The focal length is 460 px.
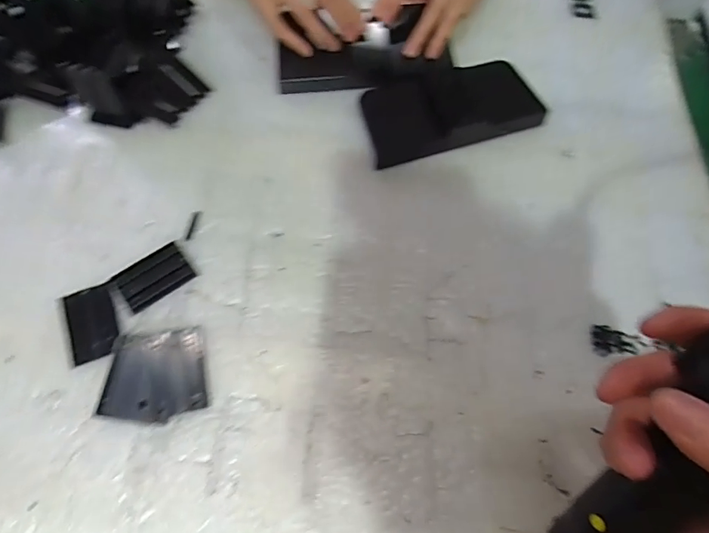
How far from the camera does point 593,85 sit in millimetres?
448

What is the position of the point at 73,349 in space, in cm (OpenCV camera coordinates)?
(-19.6, 5.8, 32.2)

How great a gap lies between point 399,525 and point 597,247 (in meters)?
0.262

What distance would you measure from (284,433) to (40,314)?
0.195m

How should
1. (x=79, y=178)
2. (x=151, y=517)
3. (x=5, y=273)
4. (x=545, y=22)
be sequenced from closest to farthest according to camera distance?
1. (x=151, y=517)
2. (x=5, y=273)
3. (x=79, y=178)
4. (x=545, y=22)

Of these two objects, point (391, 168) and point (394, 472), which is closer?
point (394, 472)

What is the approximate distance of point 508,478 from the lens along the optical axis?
305 millimetres

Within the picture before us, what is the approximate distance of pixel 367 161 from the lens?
0.398 metres

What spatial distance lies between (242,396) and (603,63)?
1.517ft

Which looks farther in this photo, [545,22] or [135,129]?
[545,22]

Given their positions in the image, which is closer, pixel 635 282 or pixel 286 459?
pixel 286 459

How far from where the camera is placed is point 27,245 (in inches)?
14.06

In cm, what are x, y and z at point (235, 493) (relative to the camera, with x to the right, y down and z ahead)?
(-7.5, 14.4, 29.2)

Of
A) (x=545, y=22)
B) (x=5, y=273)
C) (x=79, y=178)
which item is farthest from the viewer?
(x=545, y=22)

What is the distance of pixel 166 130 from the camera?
405 mm

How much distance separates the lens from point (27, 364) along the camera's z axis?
31.8cm

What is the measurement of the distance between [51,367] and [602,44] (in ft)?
1.880

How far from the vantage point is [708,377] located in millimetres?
179

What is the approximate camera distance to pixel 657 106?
0.437m

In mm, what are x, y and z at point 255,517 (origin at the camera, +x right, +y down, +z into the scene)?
(-62, 156, 288)

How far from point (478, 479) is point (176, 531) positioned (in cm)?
19.3

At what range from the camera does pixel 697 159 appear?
1.352ft

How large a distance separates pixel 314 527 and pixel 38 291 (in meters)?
0.255
